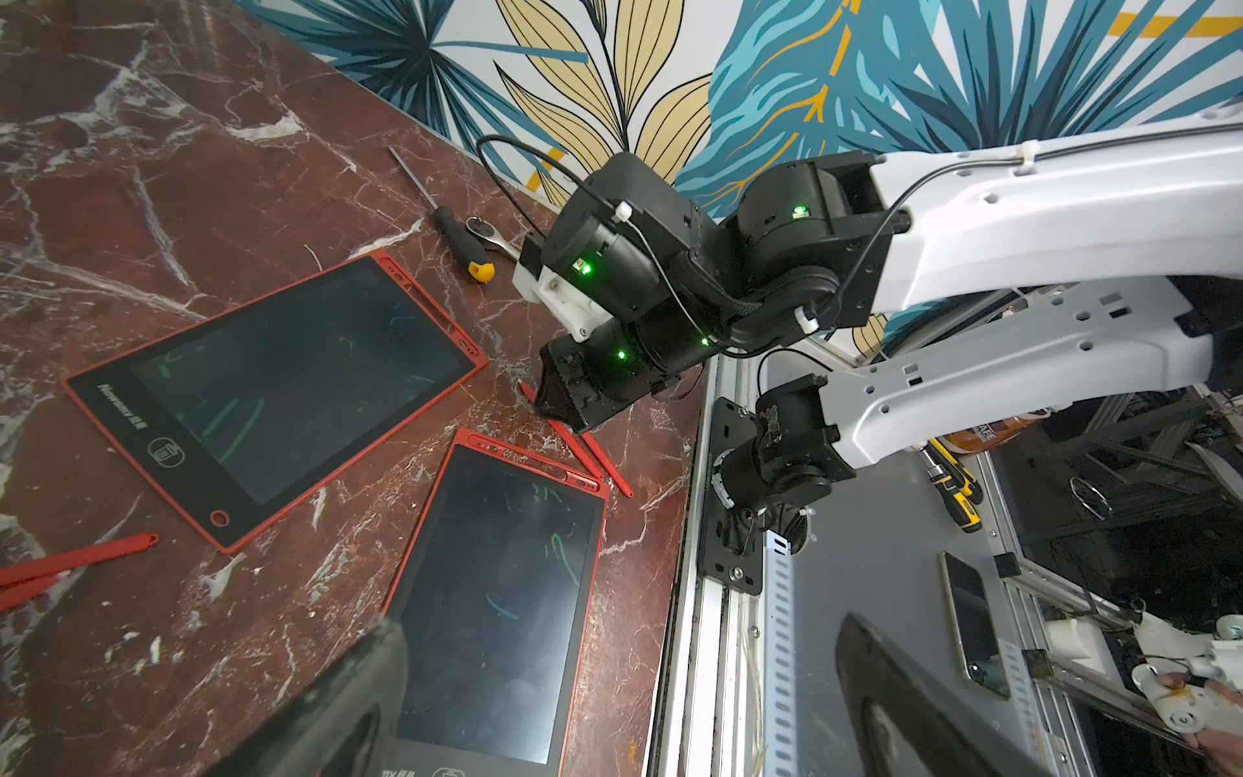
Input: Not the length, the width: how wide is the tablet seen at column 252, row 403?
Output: My estimate is 14.3 cm.
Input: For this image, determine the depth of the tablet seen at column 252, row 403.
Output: 30.7 cm.
